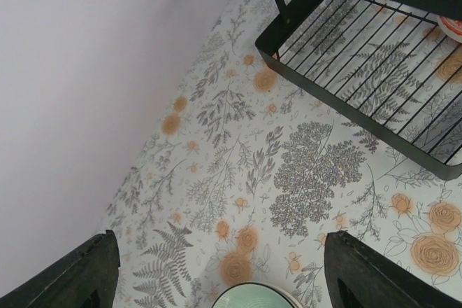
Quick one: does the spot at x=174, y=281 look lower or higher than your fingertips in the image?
In the image, the spot at x=174, y=281 appears lower than the fingertips.
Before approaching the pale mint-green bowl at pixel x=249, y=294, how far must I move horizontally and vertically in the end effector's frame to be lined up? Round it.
It's 3 centimeters right and 21 centimeters down in the gripper's frame.
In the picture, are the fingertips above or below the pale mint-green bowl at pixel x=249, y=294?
The fingertips appear above the pale mint-green bowl at pixel x=249, y=294 in the picture.
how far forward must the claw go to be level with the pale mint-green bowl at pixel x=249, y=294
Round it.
Something like 15 centimeters.
